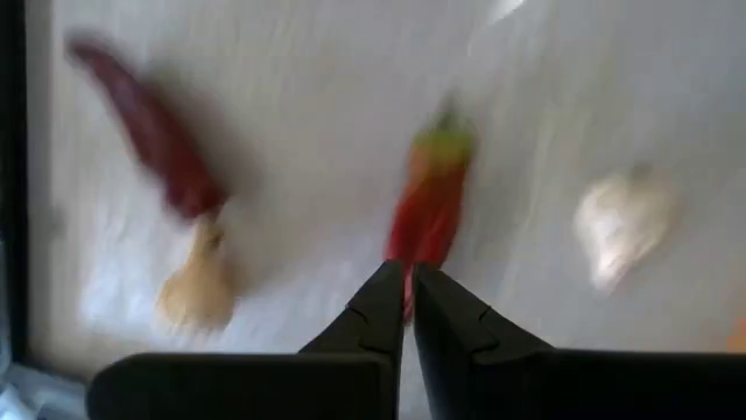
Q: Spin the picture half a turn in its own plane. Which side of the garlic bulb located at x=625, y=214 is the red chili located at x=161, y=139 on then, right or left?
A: right
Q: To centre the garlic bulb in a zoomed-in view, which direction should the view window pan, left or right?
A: right
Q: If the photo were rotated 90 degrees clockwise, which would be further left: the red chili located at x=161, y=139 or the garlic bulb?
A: the garlic bulb
